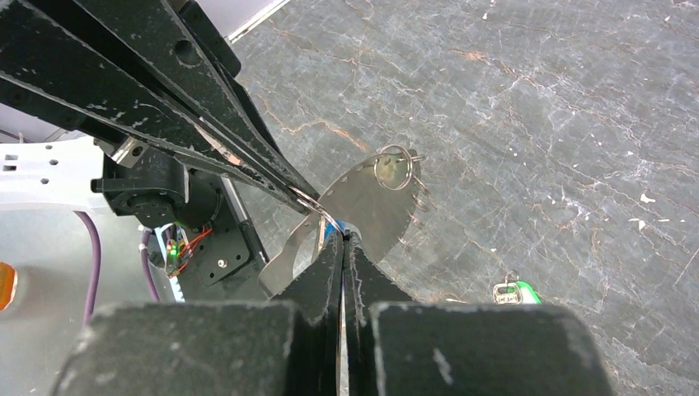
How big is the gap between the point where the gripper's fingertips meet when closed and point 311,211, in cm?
2.4

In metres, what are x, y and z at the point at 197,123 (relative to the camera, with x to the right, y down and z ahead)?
(-0.056, -0.028, 0.132)

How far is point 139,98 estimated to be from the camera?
120 millimetres

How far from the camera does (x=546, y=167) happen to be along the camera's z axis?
35.7 centimetres

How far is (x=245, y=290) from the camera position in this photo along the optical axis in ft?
1.36

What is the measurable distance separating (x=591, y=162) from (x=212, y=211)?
0.42 meters

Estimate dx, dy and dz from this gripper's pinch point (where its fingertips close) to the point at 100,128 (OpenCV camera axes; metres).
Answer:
(-0.109, -0.048, 0.008)

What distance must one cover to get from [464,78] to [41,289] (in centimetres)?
64.6

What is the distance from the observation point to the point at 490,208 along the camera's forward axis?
36.1cm

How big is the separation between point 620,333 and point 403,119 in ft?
0.96

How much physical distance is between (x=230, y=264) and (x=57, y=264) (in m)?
0.30

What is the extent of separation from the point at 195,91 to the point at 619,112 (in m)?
0.40

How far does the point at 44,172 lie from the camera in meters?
0.30

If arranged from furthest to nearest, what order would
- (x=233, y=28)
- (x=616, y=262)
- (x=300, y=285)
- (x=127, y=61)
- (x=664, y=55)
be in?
(x=233, y=28) > (x=664, y=55) > (x=616, y=262) > (x=127, y=61) > (x=300, y=285)

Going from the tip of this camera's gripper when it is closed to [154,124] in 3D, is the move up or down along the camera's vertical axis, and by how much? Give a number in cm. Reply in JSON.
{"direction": "up", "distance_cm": 4.3}

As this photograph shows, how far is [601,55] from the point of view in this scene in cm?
37.3

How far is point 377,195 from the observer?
0.18m

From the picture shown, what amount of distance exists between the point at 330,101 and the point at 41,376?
521mm

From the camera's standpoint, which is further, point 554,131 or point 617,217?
point 554,131

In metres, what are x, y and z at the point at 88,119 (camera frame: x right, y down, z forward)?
(-0.109, -0.034, 0.148)

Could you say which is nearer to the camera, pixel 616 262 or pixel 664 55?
pixel 616 262

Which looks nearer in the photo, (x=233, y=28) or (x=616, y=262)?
(x=616, y=262)

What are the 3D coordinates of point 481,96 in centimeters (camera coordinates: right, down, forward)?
(15.1, -11.5, 40.0)

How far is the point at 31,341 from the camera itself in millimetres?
487

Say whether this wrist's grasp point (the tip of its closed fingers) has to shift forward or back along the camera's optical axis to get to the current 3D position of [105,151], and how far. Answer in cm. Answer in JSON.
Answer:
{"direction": "forward", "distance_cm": 2.2}

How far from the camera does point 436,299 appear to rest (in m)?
0.35

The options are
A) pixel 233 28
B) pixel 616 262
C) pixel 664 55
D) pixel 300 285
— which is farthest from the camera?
pixel 233 28
